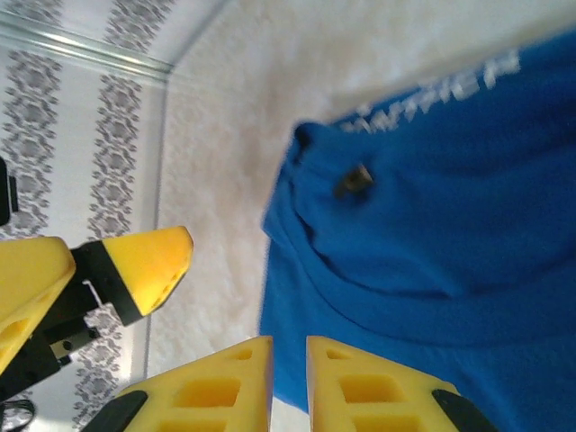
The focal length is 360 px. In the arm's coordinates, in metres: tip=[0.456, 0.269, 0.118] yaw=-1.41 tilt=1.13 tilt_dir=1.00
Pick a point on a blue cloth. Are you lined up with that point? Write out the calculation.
Blue cloth: at (438, 270)
Spot straight below the gripper: (492, 329)
Gap right in the image ≈ 0.012 m, ignoring height (the point only appears left of the landing spot because of the viewpoint)
Gap up in the image ≈ 0.022 m
Image right, in the arm's axes = (cos(yaw), sin(yaw)) = (cos(-1.41), sin(-1.41)) = (0.160, -0.987)
Image up, in the arm's axes = (-sin(yaw), cos(yaw)) = (0.987, 0.160)
Move = gap right × image right + gap up × image up = 0.012 × (0.160, -0.987) + 0.022 × (0.987, 0.160) = (0.024, -0.008) m
New position = tip + move = (0.456, 0.269) + (0.024, -0.008) = (0.480, 0.261) m
Length of the move = √(0.024² + (-0.008)²) = 0.025 m
Lined up (within 0.02 m)? 0.025 ≥ 0.02, so no
